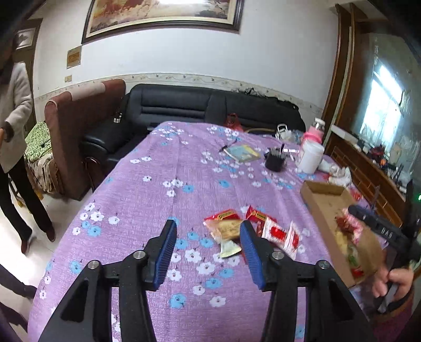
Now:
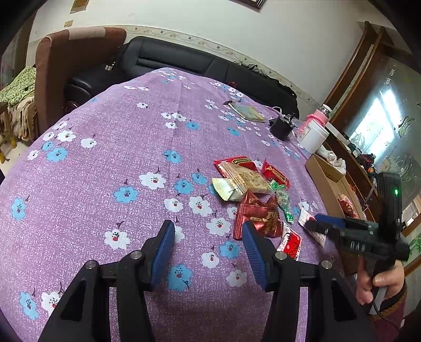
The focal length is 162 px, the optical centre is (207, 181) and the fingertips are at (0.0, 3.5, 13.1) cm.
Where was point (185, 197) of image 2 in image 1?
[182, 251]
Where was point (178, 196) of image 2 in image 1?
[177, 251]
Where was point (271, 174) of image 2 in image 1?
[255, 218]
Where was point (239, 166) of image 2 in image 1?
[222, 220]
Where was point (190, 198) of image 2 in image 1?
[186, 251]
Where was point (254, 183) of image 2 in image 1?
[232, 232]
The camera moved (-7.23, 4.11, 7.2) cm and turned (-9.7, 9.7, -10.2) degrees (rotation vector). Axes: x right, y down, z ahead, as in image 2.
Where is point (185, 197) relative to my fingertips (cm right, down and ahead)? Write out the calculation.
In image 1: (182, 251)
Lens distortion: too large to triangulate
Depth by eye ~ 16.7 cm
Right of the camera = (x - centre x) * depth / focal length = (185 - 207) * 16.7 / 162 = -2.3 cm
Down from the camera = (y - centre y) * depth / focal length = (197 - 181) * 16.7 / 162 = 1.6 cm
Offset = (right, down, depth) - fingertips = (-2.3, 1.6, 16.7) - (0.0, 3.5, 13.1) = (-2.3, -1.9, 3.6) cm
Between the fingers? no
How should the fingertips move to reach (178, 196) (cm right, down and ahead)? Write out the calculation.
In image 1: (177, 251)
Lens distortion: too large to triangulate
Depth by eye ~ 16.4 cm
Right of the camera ~ -3.1 cm
Down from the camera ~ 1.6 cm
Offset = (right, down, depth) - fingertips = (-3.1, 1.6, 16.4) - (0.0, 3.5, 13.1) = (-3.1, -1.9, 3.3) cm
Between the fingers? no
